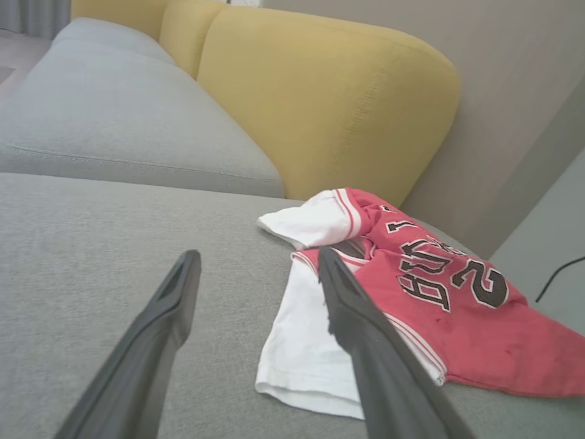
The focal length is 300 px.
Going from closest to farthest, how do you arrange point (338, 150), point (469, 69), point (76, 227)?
point (76, 227)
point (338, 150)
point (469, 69)

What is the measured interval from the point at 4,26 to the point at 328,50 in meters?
3.402

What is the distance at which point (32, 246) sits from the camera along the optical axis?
0.201 meters

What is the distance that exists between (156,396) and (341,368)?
7.20 inches

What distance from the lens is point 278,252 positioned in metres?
0.318

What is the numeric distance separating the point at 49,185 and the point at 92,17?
100.74 inches

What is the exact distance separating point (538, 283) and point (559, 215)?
177 mm

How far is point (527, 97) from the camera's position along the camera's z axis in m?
0.649

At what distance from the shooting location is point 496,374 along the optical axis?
0.906 ft

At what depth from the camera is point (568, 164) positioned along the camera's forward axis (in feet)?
2.559

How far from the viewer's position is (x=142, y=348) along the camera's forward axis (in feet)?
0.208

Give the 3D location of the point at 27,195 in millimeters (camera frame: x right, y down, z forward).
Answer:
(-255, -24, 255)

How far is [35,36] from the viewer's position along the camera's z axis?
240.9cm

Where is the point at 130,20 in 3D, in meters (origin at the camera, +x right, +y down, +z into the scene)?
(-1.209, -1.498, 2.114)

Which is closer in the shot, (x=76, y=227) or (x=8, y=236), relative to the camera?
(x=8, y=236)

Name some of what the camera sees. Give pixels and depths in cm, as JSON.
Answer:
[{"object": "jersey", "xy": [451, 305], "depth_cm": 33.1}]

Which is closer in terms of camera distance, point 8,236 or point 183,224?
point 8,236

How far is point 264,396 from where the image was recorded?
0.182 m
